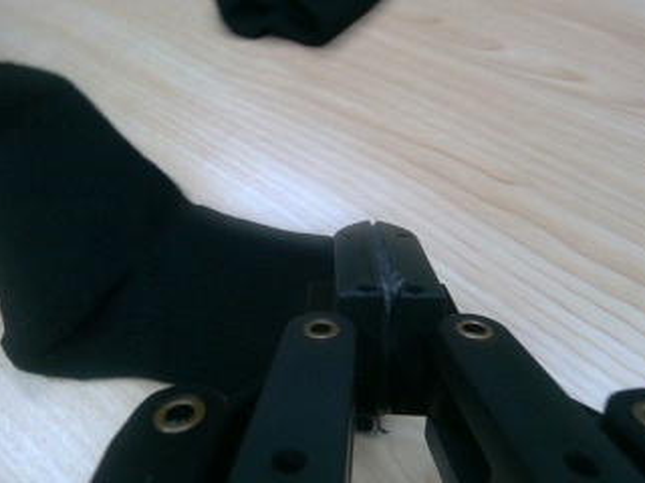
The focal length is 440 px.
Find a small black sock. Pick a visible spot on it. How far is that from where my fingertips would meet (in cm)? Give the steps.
Where the fingertips would meet: at (362, 266), depth ≈ 11.2 cm
Small black sock: at (152, 288), depth ≈ 17.4 cm
Ahead = object depth − fingertip depth = 17.4 − 11.2 = 6.2 cm
Right of the fingertips ≈ -7.8 cm
Down from the fingertips ≈ 1.2 cm
Total distance = √(ahead² + right² + down²) = √(6.2² + (-7.8)² + 1.2²) = 10.0 cm
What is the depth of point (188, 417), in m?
0.061
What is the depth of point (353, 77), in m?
0.247
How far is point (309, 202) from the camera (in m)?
0.202
